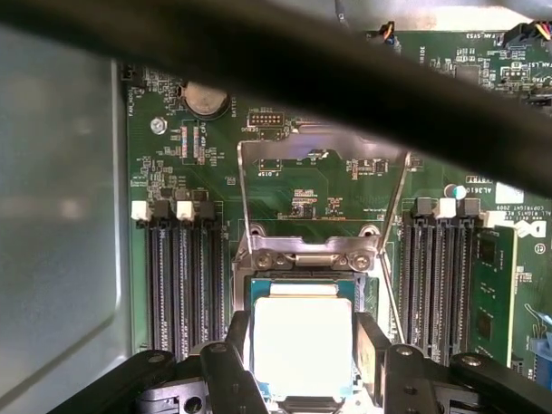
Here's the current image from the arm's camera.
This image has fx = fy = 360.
Find the distance between the open socket at (303,259) and the camera. In cm, please. Answer: 16.9
Depth of the cpu at (303,347) from the viewer, in cm? Answer: 15.2
Is point (2,159) in front of point (302,381), as seen from the camera? Answer: yes
Give an estimate of the distance between point (261,365) and the cpu at (303,347). In cm, please. Answer: 2.0
Which is farther away in this picture, point (119,279) or point (44,153)? Answer: point (119,279)
Roughly how far is point (2,159) from the open socket at (303,259) in the actual scene, in cm? Answer: 12.0
Where along the depth axis is point (261,365), counting from the camera, in cm? Answer: 15.3
Any idea how far point (119,279) is from point (302,381), in cm? Answer: 9.9
